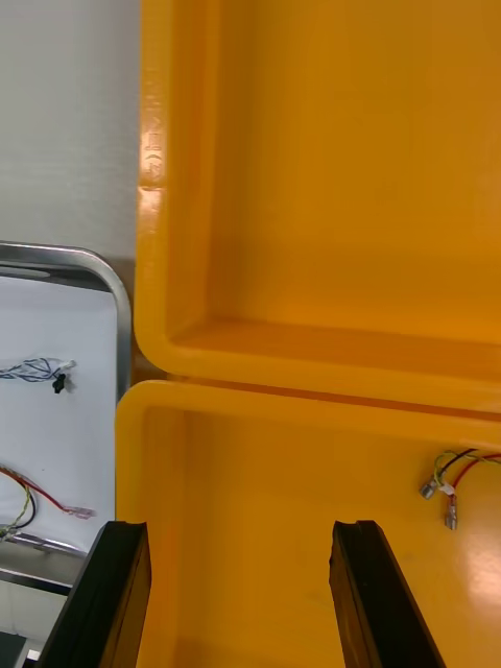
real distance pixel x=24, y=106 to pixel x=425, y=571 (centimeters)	41.0
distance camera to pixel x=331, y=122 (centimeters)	23.4
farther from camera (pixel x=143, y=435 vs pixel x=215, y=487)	pixel x=215, y=487
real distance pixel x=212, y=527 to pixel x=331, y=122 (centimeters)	28.3
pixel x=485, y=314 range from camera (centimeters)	23.9
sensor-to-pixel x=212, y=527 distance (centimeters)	30.4
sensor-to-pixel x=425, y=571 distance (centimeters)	27.9
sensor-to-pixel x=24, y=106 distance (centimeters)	26.5
